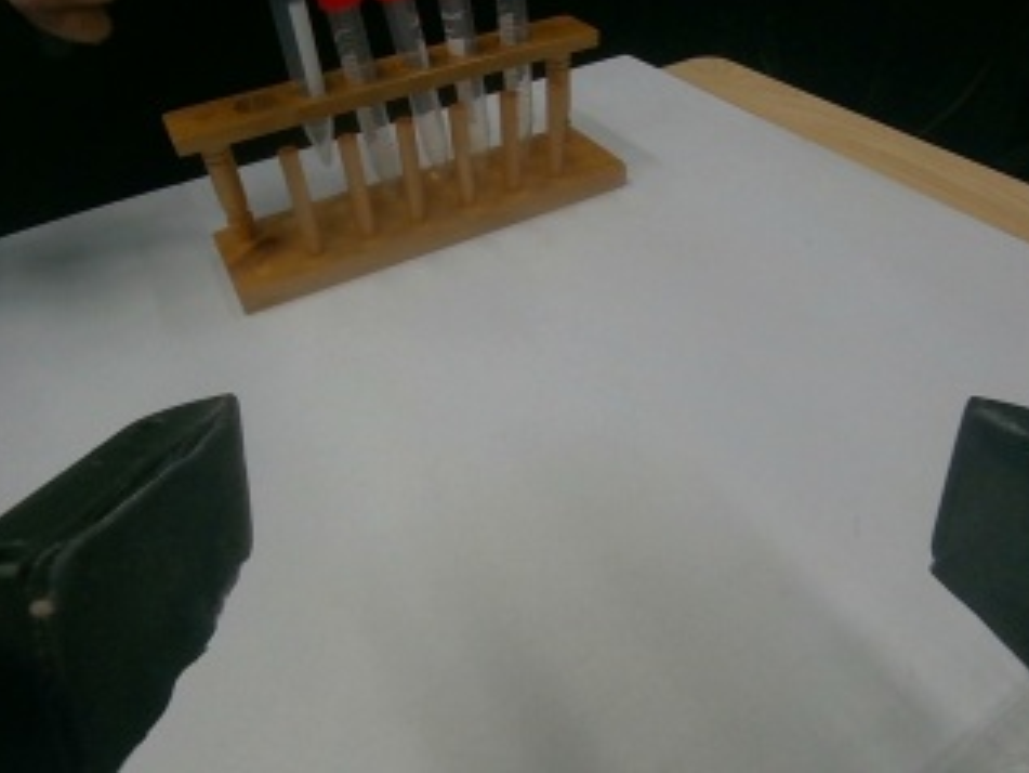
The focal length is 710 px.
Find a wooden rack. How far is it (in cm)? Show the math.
Location: (303, 248)
Endpoints: (224, 208), (567, 122)
Apparent size = sqrt((567 - 224)**2 + (208 - 122)**2) = 354 px
Real size ~ 20.0 cm
Distance = focal length * real size / apparent size = 710 * 20.0 / 354 = 40.1 cm
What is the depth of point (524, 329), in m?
0.348
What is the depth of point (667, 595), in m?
0.242
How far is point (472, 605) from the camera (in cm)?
24.3
